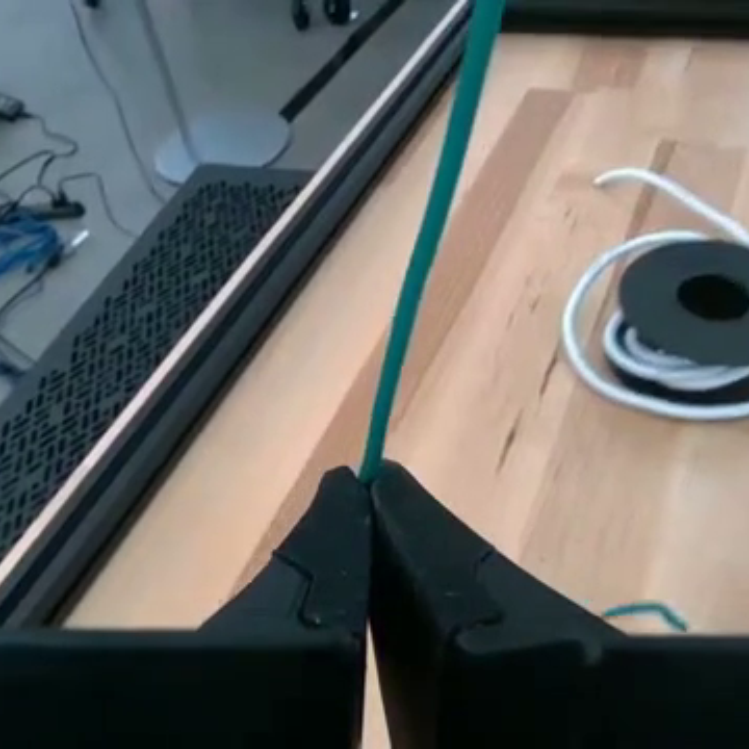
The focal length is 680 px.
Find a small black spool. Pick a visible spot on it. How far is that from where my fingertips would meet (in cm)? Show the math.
Where the fingertips would meet: at (369, 498), depth ≈ 11.0 cm
Small black spool: at (720, 304), depth ≈ 25.8 cm
Forward = object depth − fingertip depth = 25.8 − 11.0 = 14.8 cm
Right of the fingertips ≈ 14.9 cm
Down from the fingertips ≈ -4.8 cm
Straight-line distance = √(forward² + right² + down²) = √(14.8² + 14.9² + (-4.8)²) = 21.5 cm
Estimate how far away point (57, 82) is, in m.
2.44
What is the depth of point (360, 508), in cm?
8.6
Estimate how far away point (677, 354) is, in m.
0.24
